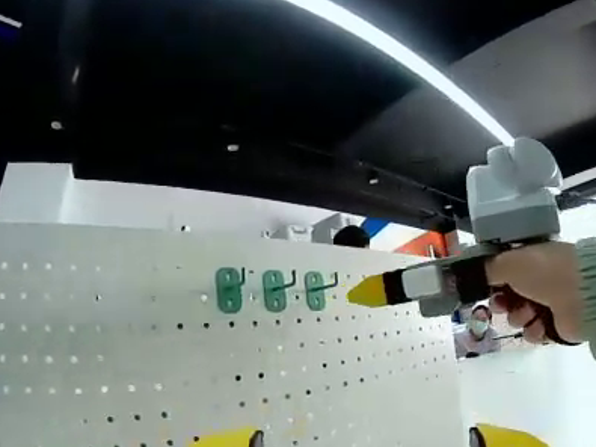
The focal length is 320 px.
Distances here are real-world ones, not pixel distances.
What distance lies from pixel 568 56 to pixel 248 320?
3.18 m

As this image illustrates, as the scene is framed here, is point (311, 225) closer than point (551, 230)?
No

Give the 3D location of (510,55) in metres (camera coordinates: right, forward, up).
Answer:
(1.609, 1.947, 1.507)

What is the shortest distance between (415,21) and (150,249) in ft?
7.57

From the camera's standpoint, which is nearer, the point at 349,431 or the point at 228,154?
the point at 349,431

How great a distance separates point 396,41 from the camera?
162.9 cm

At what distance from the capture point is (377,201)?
12.412 feet

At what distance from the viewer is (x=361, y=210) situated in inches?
152.86

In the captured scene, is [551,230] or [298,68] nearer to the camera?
[551,230]

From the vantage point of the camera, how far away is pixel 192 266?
0.953 feet

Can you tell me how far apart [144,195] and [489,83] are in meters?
3.25

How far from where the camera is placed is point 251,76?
7.436 feet

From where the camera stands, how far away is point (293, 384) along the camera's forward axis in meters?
0.30

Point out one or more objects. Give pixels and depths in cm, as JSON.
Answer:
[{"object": "white pegboard", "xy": [177, 396], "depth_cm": 23.7}]

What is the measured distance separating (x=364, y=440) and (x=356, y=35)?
1.87 metres

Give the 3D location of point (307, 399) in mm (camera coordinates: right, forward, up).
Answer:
(4, 297, -181)

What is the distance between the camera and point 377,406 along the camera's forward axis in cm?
33.7

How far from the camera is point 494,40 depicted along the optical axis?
1.85 metres
